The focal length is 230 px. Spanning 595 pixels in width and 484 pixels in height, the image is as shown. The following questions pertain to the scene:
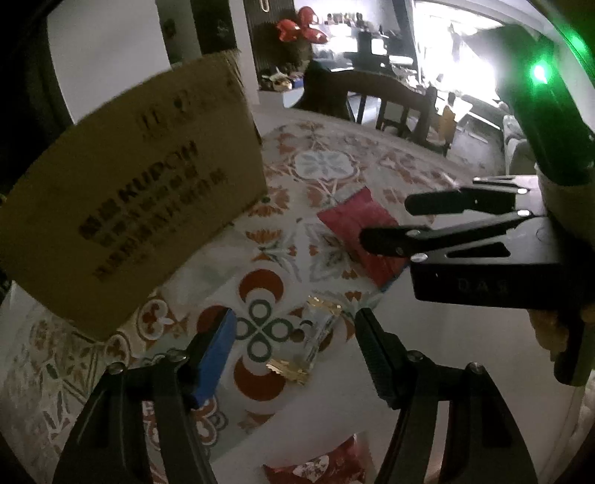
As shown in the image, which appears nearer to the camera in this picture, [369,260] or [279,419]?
[279,419]

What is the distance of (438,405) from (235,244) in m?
0.20

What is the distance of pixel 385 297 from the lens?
15.2cm

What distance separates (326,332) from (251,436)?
0.08m

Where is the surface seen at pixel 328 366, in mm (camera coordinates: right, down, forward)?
(21, 70, 128)

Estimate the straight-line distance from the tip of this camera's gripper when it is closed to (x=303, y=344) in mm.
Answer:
24

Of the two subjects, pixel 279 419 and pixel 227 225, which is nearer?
pixel 279 419

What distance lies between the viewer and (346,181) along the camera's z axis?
0.23 m

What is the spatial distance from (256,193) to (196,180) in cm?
7.3

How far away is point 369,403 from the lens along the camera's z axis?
0.363ft

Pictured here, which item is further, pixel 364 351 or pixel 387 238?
pixel 387 238

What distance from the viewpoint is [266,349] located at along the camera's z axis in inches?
5.46

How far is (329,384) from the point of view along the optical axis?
0.12 metres

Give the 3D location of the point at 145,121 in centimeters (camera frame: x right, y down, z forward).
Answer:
(-9.0, -7.9, 9.9)

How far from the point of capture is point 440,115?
1.19 m

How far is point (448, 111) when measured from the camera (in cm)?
112.1

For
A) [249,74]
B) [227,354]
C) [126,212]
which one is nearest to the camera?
[227,354]

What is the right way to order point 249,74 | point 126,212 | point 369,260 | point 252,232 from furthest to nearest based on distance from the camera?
point 249,74, point 252,232, point 369,260, point 126,212

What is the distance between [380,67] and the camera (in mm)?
2394

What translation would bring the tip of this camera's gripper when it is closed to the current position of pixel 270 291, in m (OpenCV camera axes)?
(-0.017, -0.007, 0.034)

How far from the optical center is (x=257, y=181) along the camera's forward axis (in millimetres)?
210

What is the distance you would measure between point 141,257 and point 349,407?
0.578 feet

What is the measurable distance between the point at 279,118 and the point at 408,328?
0.40 metres

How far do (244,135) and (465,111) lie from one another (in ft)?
8.99

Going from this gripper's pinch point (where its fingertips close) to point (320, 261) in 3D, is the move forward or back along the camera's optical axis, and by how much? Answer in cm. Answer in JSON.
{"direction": "forward", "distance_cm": 4.6}

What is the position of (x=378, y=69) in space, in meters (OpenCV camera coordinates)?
(1.247, -2.743, 2.420)

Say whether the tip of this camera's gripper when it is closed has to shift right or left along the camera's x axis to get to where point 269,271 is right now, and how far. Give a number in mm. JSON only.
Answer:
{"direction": "left", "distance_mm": 19}
